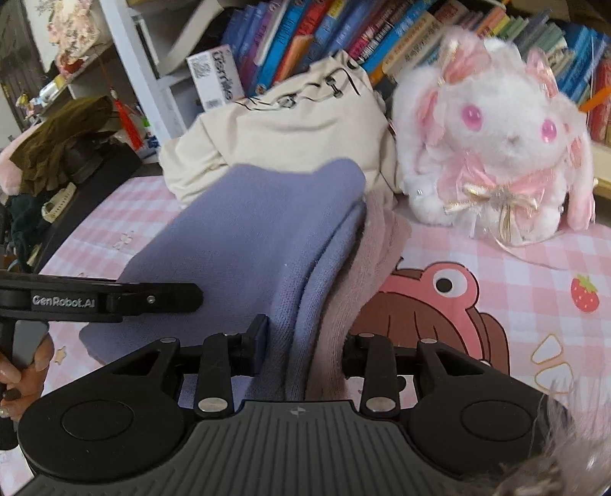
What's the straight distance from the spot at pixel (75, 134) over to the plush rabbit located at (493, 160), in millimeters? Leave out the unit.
691
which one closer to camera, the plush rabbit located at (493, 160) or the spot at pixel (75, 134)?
plush rabbit located at (493, 160)
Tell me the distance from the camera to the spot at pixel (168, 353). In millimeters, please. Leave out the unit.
77
